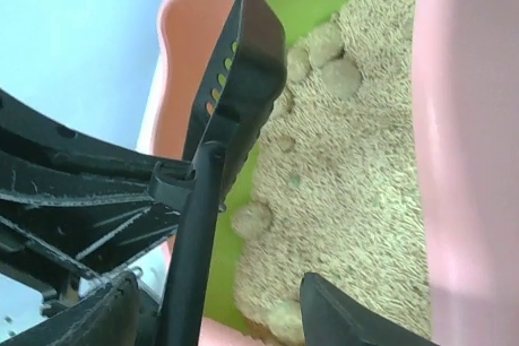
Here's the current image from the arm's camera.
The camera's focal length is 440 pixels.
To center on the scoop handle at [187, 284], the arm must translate left.
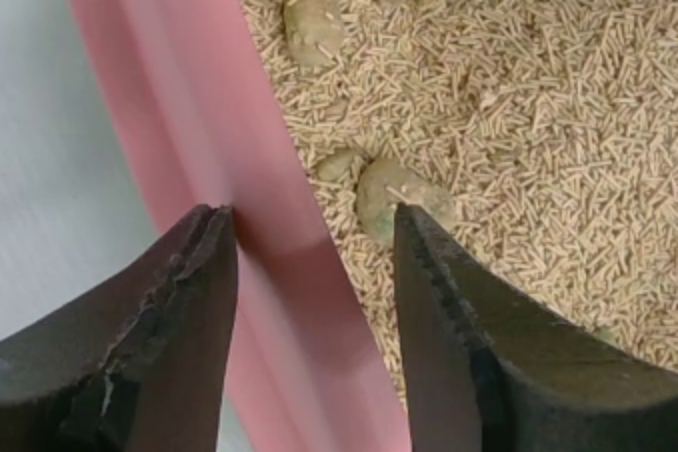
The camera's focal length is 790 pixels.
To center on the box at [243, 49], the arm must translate left.
